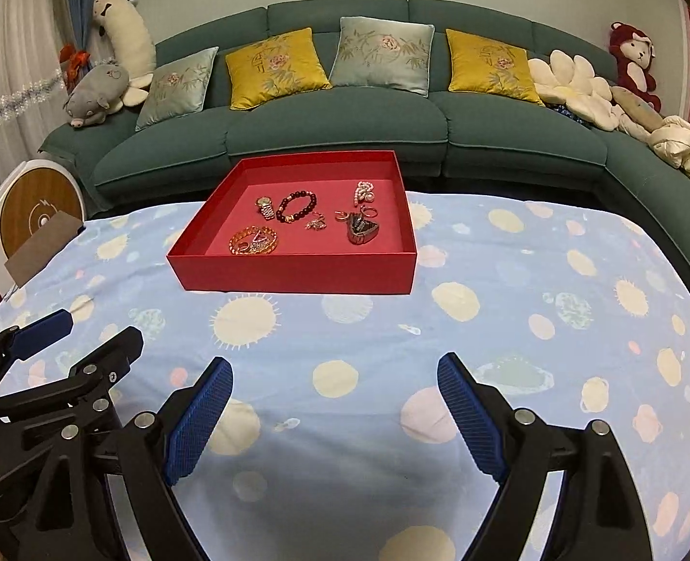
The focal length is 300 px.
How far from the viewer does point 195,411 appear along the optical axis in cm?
7.8

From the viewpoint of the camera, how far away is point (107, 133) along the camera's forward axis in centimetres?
91.7

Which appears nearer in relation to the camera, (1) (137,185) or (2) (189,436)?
(2) (189,436)

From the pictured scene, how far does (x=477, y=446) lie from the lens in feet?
0.246

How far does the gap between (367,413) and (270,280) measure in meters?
0.147

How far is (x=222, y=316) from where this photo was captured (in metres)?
0.265

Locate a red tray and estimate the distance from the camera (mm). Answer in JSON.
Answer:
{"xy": [294, 276], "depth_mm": 264}

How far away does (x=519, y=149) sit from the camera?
75.4 centimetres

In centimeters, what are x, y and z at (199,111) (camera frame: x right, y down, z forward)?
(-62.1, -73.0, 102.4)

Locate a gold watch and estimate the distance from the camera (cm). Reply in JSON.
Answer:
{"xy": [264, 205], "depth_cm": 37.7}

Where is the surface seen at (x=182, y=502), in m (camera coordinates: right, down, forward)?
(-0.112, 0.159, 0.143)

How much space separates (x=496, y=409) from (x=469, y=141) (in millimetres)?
899

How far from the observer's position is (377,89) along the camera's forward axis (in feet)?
3.183

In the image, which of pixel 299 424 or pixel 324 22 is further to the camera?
pixel 324 22

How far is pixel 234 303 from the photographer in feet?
0.906

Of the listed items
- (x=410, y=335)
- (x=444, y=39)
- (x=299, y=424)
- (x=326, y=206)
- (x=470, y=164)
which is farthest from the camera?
(x=444, y=39)

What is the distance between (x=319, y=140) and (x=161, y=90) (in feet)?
3.109

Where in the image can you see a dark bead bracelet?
[296,205]

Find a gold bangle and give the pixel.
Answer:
(255, 243)

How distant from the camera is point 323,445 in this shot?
0.180m

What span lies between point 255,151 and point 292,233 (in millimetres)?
627
